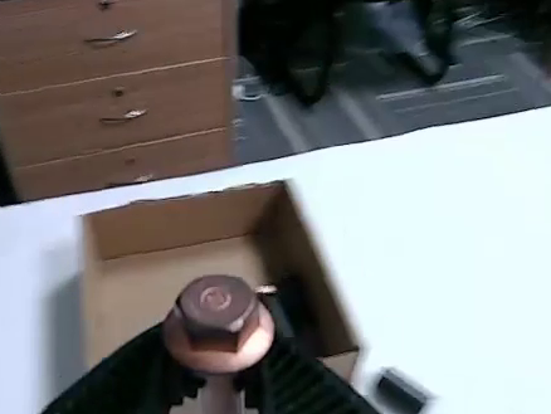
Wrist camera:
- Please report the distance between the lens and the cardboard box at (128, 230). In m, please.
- Maybe 0.409 m.
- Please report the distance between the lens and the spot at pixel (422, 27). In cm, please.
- Around 230.7 cm.
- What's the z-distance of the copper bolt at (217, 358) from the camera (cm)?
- I'd estimate 11.4 cm.
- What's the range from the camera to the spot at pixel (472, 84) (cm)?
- Maybe 207.2 cm.
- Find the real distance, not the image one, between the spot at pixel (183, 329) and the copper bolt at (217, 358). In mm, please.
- About 9 mm apart.
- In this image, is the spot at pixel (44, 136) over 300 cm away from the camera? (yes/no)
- No.
